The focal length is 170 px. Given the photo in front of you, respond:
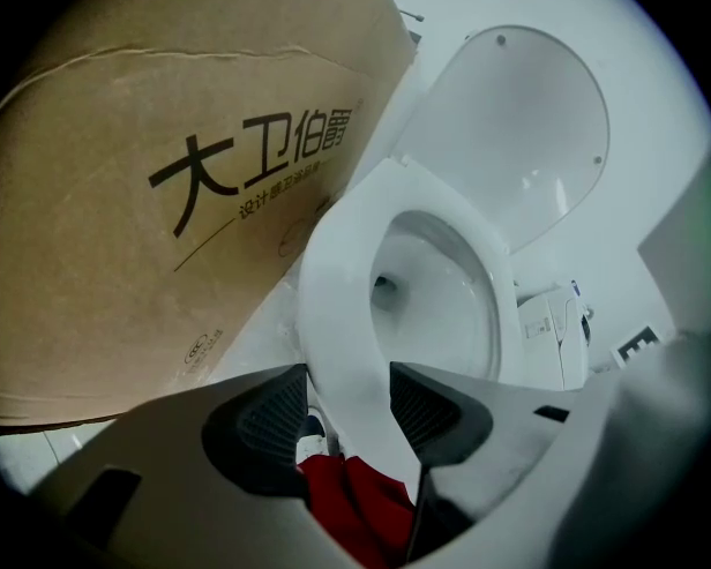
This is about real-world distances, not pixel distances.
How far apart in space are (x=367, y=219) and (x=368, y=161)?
1.620 feet

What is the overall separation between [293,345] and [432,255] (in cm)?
43.3

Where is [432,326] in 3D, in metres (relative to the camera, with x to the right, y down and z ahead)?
(0.171, 0.093, 0.367)

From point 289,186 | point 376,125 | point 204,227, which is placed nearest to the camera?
point 204,227

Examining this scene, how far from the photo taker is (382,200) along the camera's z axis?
210mm

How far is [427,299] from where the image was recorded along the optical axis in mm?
398

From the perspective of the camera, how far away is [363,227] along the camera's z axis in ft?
0.575

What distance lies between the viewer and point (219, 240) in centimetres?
17.3

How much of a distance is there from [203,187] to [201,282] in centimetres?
12.3

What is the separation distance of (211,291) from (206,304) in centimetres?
2.3

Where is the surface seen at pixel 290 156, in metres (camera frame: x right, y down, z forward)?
(-0.088, -0.174, 0.195)

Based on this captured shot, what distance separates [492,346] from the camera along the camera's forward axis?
248mm

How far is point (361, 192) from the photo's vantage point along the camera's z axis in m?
0.197

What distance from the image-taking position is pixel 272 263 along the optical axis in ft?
1.237

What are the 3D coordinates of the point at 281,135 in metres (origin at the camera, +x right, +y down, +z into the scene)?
(-0.085, -0.171, 0.153)

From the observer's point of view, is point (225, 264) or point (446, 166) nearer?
point (225, 264)

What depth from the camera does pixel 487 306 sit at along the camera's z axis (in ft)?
0.960

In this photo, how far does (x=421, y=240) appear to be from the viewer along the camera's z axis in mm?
367

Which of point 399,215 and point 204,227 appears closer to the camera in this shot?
point 204,227

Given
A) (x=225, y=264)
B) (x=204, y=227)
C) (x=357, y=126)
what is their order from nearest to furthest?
(x=204, y=227) < (x=225, y=264) < (x=357, y=126)

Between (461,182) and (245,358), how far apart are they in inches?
25.91

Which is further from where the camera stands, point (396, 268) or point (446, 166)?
point (396, 268)

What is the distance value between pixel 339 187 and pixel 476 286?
0.456m
